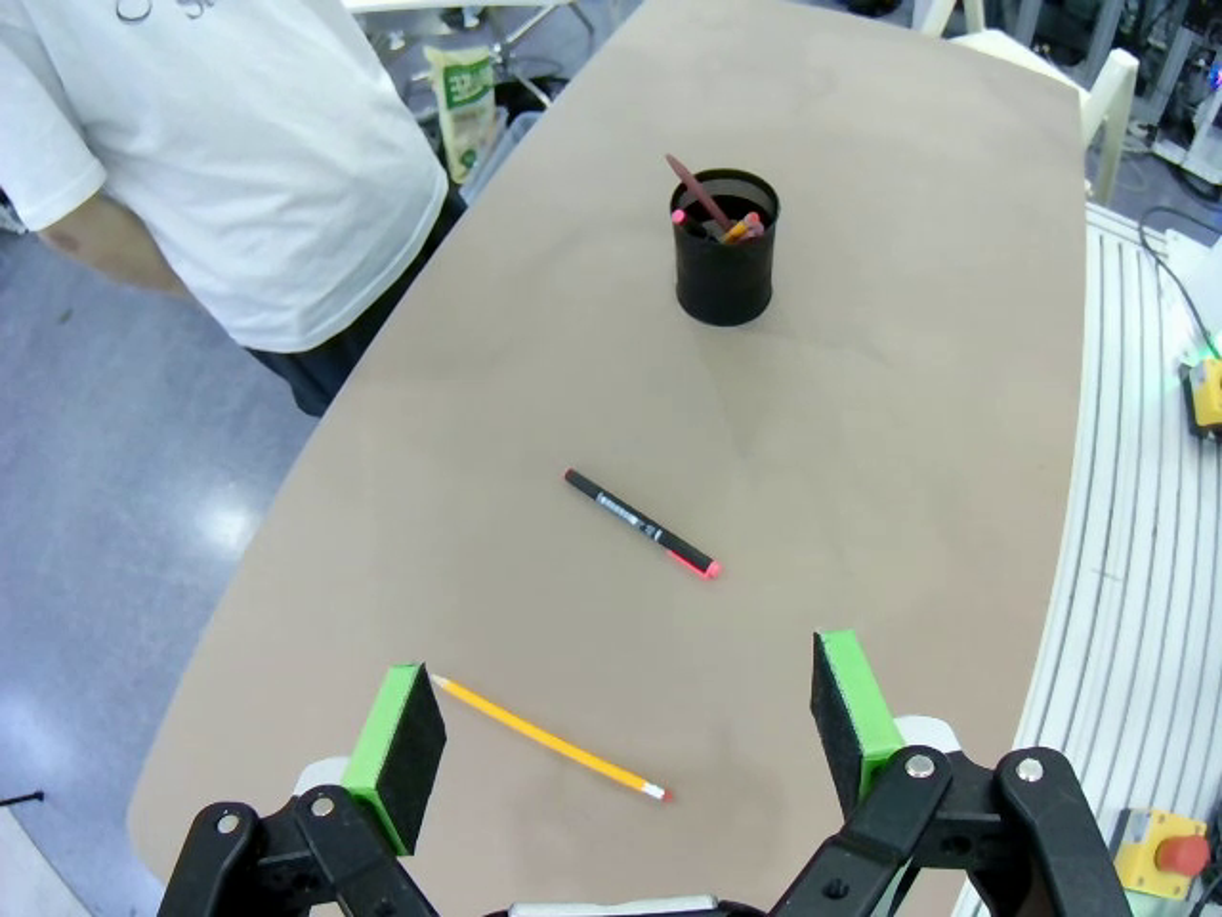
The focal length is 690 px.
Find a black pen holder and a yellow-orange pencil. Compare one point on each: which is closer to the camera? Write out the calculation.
Black pen holder: at (726, 253), depth ≈ 48.2 cm
Yellow-orange pencil: at (550, 740), depth ≈ 43.5 cm
Comparison: 43.5 < 48.2
Closer: yellow-orange pencil
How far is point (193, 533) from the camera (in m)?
1.66
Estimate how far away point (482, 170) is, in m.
1.84
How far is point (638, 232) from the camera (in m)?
0.62
